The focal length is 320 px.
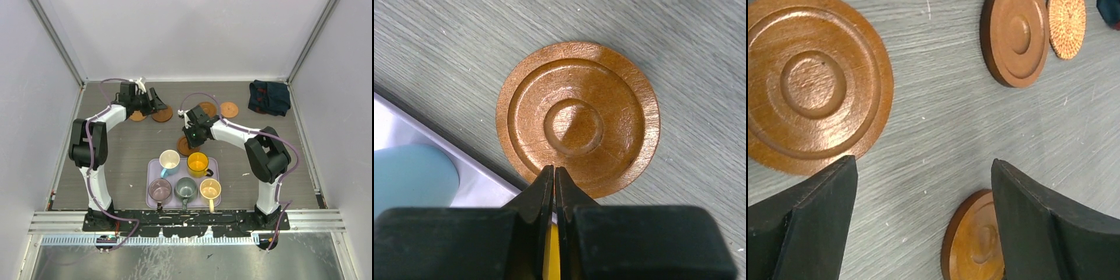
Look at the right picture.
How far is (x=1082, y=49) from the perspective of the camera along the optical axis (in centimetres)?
44.2

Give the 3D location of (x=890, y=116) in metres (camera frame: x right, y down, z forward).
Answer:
(-0.033, -0.018, 0.237)

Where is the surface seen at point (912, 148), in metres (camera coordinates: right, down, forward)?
(-0.017, 0.006, 0.255)

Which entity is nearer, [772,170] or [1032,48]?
[772,170]

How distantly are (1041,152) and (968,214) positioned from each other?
0.150 m

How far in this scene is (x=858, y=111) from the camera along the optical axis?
0.208 metres

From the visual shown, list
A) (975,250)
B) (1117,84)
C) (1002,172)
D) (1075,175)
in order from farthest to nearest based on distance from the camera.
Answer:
(1117,84), (1075,175), (975,250), (1002,172)

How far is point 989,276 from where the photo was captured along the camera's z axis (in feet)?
1.092

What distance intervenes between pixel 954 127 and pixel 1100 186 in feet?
1.255

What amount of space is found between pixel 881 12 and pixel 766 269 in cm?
19.4

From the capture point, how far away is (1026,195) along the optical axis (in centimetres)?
9.8

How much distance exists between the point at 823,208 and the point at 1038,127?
327 millimetres

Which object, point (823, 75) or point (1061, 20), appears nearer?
point (823, 75)

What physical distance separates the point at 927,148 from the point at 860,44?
104mm

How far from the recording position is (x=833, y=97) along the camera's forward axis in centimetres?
19.8

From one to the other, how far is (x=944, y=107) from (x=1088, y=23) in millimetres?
303

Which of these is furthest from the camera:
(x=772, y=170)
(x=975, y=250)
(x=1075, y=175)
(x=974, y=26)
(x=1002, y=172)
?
(x=1075, y=175)

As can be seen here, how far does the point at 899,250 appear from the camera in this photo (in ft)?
0.852

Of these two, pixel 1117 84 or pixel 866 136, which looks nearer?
pixel 866 136

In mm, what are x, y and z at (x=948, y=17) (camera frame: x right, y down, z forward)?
(12, -104, 263)

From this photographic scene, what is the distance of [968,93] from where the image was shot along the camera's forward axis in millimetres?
292

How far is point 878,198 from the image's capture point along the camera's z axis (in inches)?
9.42

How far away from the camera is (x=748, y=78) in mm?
162
